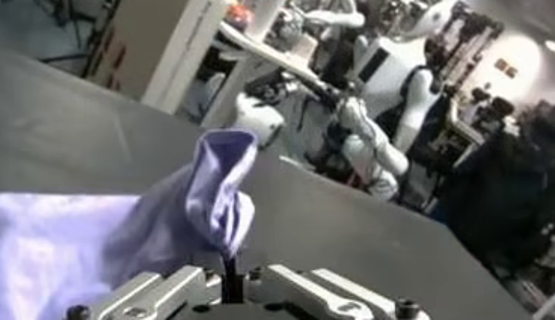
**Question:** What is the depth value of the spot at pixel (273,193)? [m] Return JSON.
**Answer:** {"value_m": 0.63}

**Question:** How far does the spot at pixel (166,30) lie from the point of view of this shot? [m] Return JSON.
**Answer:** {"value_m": 1.33}

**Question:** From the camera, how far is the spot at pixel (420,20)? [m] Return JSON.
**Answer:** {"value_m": 2.14}

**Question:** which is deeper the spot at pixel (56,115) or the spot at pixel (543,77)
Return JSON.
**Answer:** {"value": "spot at pixel (543,77)"}

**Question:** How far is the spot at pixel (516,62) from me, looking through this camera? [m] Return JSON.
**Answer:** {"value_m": 6.03}

